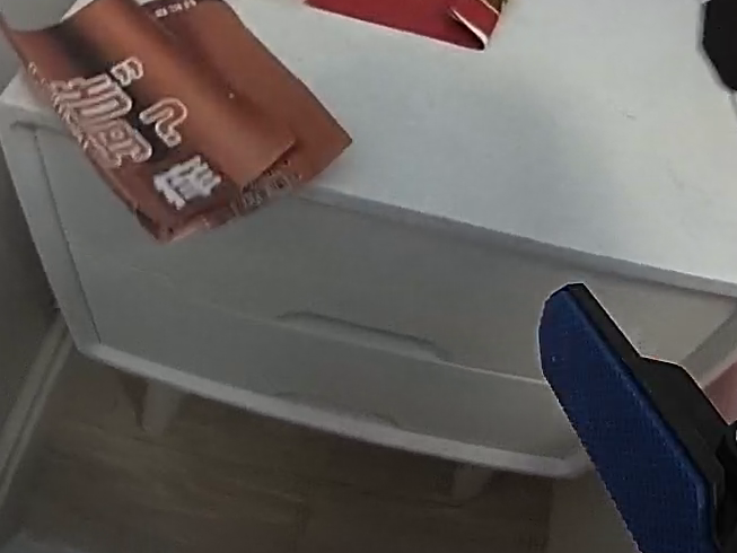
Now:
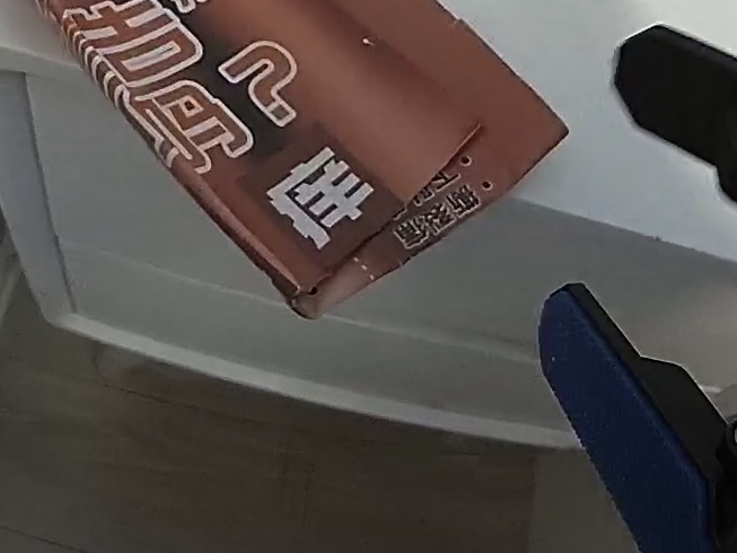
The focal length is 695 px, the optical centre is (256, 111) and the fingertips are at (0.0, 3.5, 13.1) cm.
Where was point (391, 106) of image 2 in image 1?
[241, 132]
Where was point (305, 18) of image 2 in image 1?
[197, 84]
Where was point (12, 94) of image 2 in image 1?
[28, 140]
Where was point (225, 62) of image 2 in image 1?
[143, 111]
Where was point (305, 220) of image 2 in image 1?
[173, 194]
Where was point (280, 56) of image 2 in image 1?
[178, 107]
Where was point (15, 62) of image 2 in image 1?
[26, 116]
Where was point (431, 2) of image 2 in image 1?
[283, 70]
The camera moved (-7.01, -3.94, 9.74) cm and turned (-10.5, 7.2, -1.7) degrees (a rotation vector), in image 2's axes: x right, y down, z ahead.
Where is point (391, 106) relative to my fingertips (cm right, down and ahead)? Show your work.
Same point in image 1: (241, 132)
Lens distortion: small
Without the rotation = (241, 132) rotated by (10.5, -7.2, 1.7) degrees = (153, 1)
Parallax in x = 153 - 391 = -238 px
Pixels from centre = 153 - 256 = -103 px
Depth = (focal length * move right - pixels from centre * move ahead) / parallax = (695 * (-7.01) - (-103) * 9.74) / (-238) = (-4871.95 - (-1003.22)) / (-238) = -3868.73 / (-238) = 16.3 cm
Right of the camera = (x - centre x) * depth / focal length = (391 - 256) * 16.3 / 695 = 3.2 cm
Down from the camera = (y - centre y) * depth / focal length = (106 - 111) * 16.3 / 695 = -0.1 cm
From the fingertips = (right, down, depth) - fingertips = (3.2, -0.1, 16.3) - (0.0, 3.5, 13.1) = (3.2, -3.6, 3.2) cm
Between the fingers? no
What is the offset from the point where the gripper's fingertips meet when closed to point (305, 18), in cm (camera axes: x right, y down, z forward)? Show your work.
Same point in image 1: (197, 84)
Lens distortion: small
Without the rotation = (197, 84) rotated by (10.5, -7.2, 1.7) degrees = (108, -51)
Parallax in x = 108 - 305 = -197 px
Pixels from centre = 108 - 256 = -148 px
Depth = (focal length * move right - pixels from centre * move ahead) / parallax = (695 * (-7.01) - (-148) * 9.74) / (-197) = (-4871.95 - (-1441.52)) / (-197) = -3430.43 / (-197) = 17.4 cm
Right of the camera = (x - centre x) * depth / focal length = (305 - 256) * 17.4 / 695 = 1.2 cm
Down from the camera = (y - centre y) * depth / focal length = (18 - 111) * 17.4 / 695 = -2.3 cm
From the fingertips = (right, down, depth) - fingertips = (1.2, -2.3, 17.4) - (0.0, 3.5, 13.1) = (1.2, -5.8, 4.3) cm
Between the fingers? no
